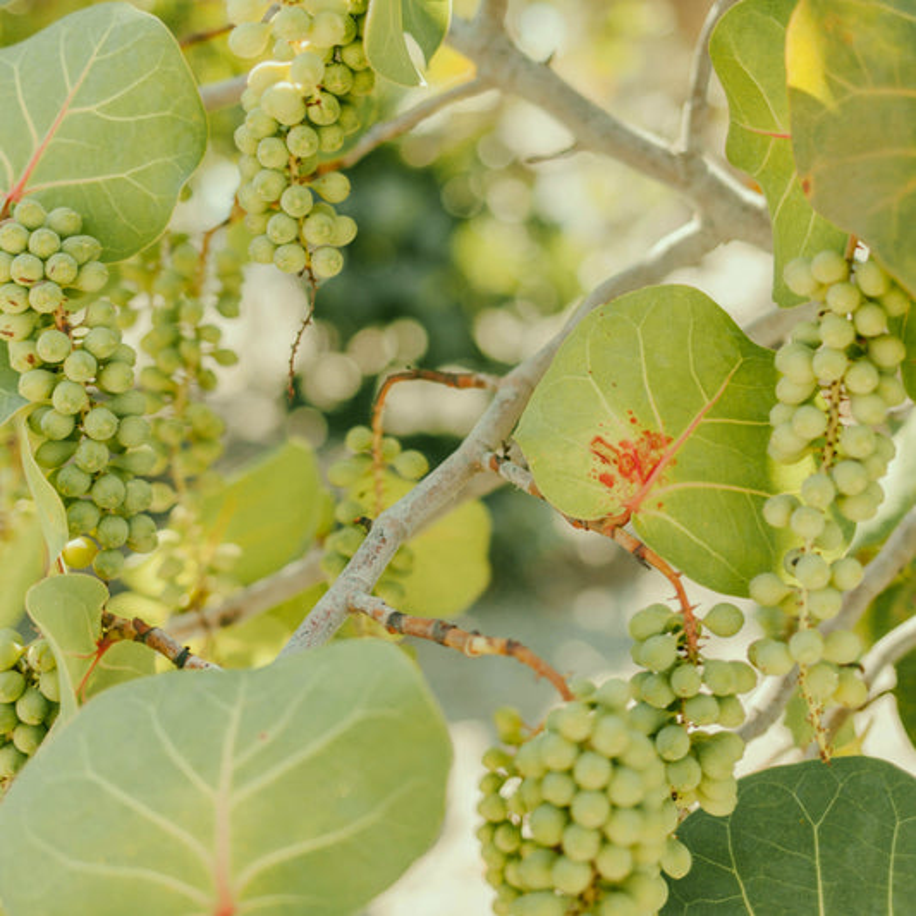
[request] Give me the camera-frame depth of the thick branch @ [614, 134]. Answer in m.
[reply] 0.779 meters
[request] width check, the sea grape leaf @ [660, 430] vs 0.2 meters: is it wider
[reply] Nope
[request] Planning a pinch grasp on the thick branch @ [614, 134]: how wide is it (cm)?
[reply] 2.0 centimeters
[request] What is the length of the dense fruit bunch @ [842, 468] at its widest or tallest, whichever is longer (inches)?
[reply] 6.7 inches
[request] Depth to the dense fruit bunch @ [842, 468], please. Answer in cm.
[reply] 53.7 centimeters
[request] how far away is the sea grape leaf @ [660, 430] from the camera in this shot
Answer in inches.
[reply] 23.5 inches
